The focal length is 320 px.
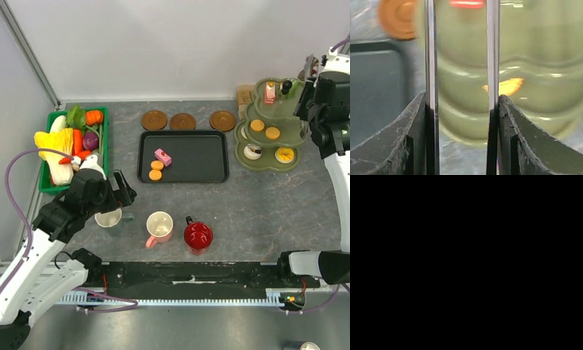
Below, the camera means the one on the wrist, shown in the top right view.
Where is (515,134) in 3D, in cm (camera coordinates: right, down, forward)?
(1.5, 1.4, 9.7)

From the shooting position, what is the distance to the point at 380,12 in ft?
1.848

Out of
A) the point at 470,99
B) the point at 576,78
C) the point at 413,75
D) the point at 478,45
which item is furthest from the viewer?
the point at 413,75

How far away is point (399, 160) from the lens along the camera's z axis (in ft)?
0.269

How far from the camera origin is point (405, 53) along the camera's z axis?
1.747 feet

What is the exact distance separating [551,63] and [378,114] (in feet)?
1.131

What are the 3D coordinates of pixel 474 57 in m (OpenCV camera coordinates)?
(0.007, -0.026, 0.274)

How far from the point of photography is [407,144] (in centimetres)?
9.3

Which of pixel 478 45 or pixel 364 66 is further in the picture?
pixel 364 66

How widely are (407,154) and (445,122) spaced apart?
1.385 feet

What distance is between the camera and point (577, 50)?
264 millimetres

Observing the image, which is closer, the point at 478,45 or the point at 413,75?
the point at 478,45

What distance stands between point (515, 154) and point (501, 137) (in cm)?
2.3

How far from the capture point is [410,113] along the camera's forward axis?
12.0 cm

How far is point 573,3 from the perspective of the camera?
0.275 meters

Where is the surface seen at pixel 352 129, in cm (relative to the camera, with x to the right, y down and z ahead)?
(-18.5, 6.7, 52.0)

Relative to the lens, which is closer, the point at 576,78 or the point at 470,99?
the point at 576,78

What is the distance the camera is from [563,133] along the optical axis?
19.36 inches

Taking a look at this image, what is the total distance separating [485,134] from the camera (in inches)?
19.61

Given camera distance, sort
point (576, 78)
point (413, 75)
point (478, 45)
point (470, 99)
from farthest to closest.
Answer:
point (413, 75), point (470, 99), point (478, 45), point (576, 78)

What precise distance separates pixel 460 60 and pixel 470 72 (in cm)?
1.6

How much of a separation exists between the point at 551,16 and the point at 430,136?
0.625ft

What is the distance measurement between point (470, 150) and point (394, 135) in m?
0.416
